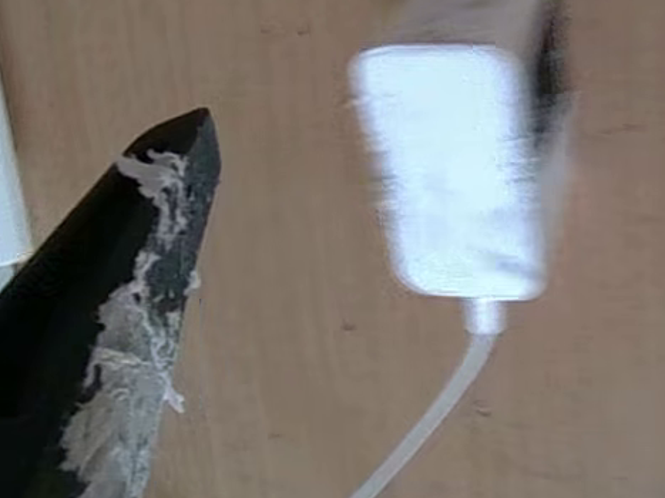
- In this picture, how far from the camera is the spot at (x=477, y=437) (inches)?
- 10.9 inches
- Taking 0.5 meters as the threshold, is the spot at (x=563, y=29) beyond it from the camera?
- nope
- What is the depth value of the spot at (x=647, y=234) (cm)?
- 23.2 centimeters
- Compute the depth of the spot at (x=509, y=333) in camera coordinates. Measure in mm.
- 259 millimeters
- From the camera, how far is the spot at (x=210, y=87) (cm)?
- 26.6 centimeters
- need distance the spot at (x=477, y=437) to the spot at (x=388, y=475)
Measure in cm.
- 3.5 centimeters
